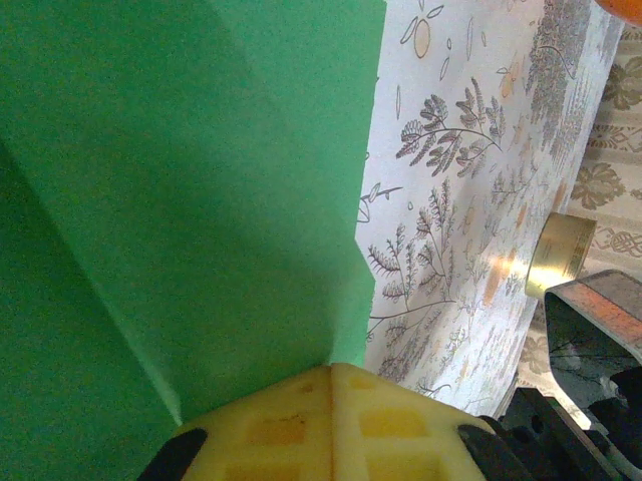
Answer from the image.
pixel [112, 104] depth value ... 4.7 centimetres
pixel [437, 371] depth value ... 21.9 centimetres
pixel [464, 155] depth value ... 15.6 centimetres
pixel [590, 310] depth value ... 11.0 centimetres
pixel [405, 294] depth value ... 14.7 centimetres
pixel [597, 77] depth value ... 40.8 centimetres
